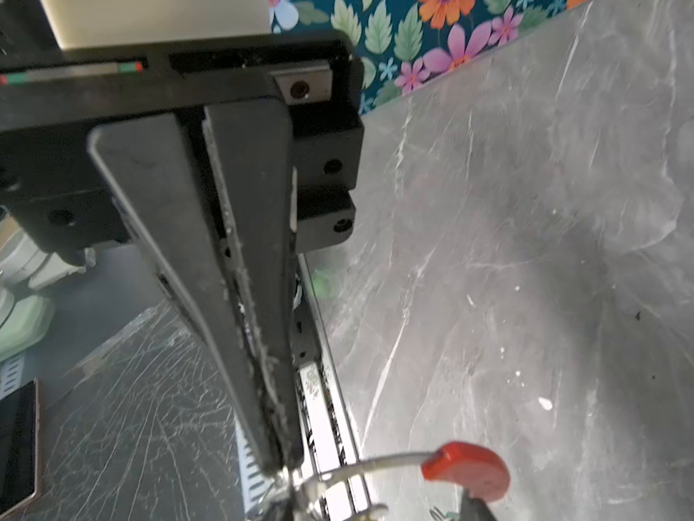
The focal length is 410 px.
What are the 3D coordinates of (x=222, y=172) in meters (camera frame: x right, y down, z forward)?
(-0.028, -0.019, 0.098)

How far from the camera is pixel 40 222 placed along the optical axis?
118mm

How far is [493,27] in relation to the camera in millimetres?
703

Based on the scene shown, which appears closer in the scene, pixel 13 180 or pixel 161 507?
pixel 13 180

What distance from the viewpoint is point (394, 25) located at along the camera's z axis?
0.66 m

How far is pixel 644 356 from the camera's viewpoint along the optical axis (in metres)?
0.36

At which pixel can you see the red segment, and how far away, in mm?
(467,469), 116 mm

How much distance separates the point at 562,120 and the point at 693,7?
253mm

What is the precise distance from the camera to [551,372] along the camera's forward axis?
1.253ft

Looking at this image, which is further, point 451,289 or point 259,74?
point 451,289

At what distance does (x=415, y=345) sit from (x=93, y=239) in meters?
0.36

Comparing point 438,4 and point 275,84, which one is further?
point 438,4

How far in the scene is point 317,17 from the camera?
630 millimetres

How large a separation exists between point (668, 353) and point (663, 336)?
0.02 m

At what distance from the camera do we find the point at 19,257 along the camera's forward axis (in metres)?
0.69

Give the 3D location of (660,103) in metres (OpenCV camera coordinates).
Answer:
(0.389, -0.181, 0.493)

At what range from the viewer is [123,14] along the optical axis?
0.11m

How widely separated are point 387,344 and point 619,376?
227mm
